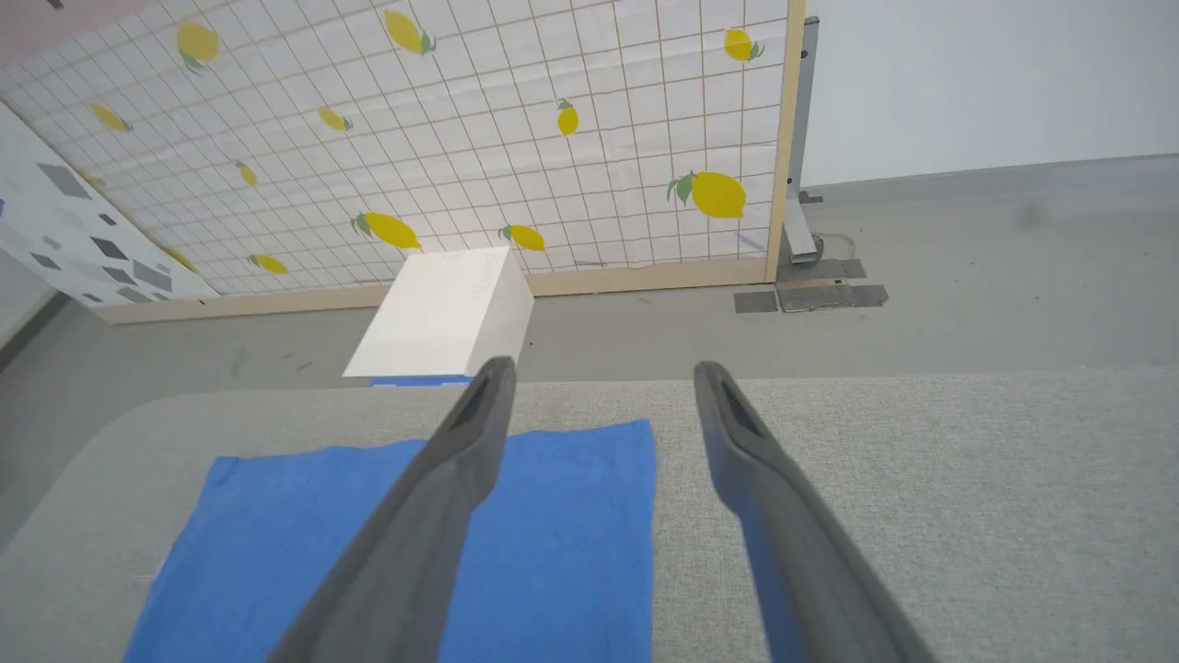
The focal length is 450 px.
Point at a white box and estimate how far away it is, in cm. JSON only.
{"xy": [443, 313], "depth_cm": 75.5}
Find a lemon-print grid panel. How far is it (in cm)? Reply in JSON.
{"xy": [460, 137], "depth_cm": 67.2}
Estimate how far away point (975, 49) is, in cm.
64.3
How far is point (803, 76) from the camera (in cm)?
68.5
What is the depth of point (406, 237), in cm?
84.0
